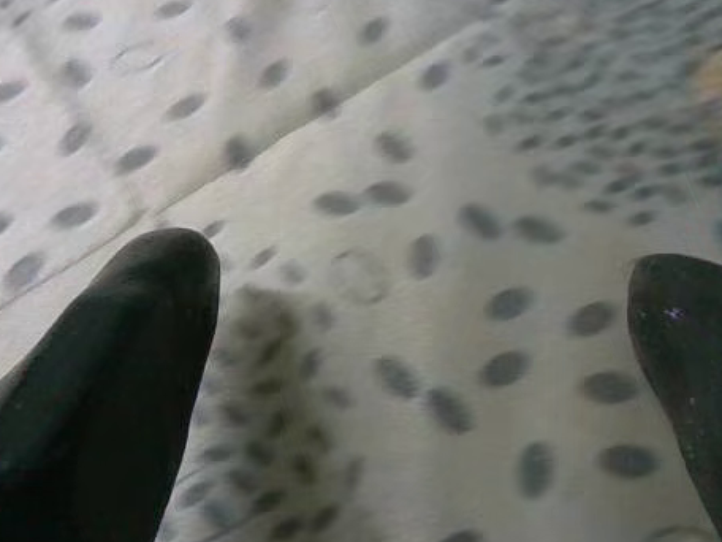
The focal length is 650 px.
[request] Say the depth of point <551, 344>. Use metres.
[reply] ~0.111 m.
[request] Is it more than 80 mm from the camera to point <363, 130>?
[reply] Yep.
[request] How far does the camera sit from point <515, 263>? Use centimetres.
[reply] ~11.8 cm.
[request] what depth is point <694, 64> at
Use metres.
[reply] ~0.133 m.
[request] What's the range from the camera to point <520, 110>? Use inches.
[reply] ~5.2 in.
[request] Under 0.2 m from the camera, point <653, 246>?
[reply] Yep.
